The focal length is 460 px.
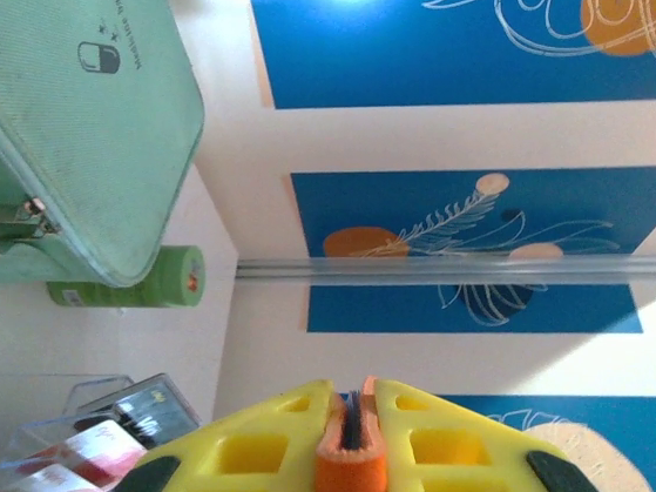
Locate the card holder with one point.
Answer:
(350, 482)

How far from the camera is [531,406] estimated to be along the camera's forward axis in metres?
0.776

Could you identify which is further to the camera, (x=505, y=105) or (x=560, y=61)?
(x=505, y=105)

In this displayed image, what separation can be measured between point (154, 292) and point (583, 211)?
0.696 meters

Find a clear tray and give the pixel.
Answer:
(39, 433)

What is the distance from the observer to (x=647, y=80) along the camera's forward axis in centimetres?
52.9

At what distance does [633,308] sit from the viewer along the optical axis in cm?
84.7

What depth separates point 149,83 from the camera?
33.5cm

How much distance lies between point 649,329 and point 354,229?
22.58 inches

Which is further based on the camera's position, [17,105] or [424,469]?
[17,105]

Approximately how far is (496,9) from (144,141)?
1.239 feet

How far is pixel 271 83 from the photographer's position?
55.7 cm

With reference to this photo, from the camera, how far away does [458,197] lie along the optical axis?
0.737 m

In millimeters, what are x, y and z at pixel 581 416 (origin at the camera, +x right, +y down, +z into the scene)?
(426, 286, 762)

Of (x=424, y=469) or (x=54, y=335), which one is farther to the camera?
(x=54, y=335)

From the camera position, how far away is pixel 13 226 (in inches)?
9.44

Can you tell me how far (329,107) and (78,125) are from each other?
0.376 m

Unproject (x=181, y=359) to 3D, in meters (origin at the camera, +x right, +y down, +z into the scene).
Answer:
(-0.191, 0.148, 0.611)

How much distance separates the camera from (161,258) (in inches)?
13.97
